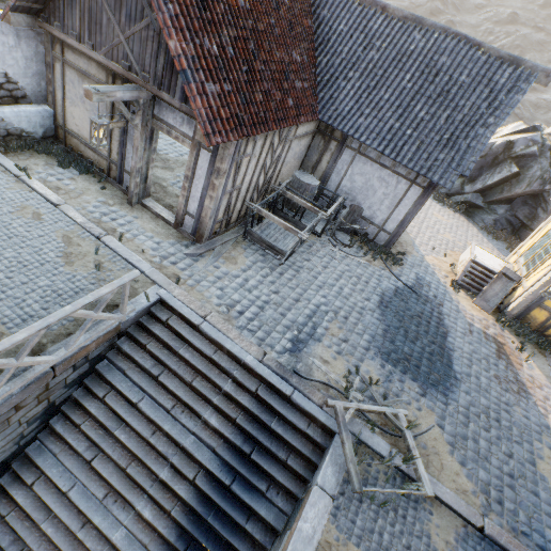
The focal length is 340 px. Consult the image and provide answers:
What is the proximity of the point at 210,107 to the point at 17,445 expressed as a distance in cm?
705

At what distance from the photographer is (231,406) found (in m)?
6.49

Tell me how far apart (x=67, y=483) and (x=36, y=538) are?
0.95 m

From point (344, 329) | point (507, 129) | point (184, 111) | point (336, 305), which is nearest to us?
point (184, 111)

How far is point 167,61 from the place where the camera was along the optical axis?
6.60 metres

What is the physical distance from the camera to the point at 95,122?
6330 mm

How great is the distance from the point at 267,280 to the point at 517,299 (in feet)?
27.6

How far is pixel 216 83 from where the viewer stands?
6468mm

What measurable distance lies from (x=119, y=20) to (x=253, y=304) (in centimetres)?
652

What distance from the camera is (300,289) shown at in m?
8.95

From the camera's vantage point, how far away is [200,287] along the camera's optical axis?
767 cm

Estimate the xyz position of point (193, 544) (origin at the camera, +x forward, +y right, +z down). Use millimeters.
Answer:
(5805, -1421, 4618)

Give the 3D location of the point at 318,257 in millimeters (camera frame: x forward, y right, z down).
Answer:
(10383, 1264, -529)

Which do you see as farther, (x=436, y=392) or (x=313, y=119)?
(x=313, y=119)

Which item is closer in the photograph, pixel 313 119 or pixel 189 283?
pixel 189 283

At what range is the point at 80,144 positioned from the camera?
920cm

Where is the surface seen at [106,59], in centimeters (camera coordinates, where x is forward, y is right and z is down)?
(718, -370, -470)

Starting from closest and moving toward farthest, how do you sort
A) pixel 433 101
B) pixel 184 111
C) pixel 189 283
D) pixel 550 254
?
pixel 184 111, pixel 189 283, pixel 433 101, pixel 550 254

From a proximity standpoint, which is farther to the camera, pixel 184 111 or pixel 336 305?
pixel 336 305

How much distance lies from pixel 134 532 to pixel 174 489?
3.03 feet

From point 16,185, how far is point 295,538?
9311 millimetres

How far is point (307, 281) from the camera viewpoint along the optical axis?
367 inches

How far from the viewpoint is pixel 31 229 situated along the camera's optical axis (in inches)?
278
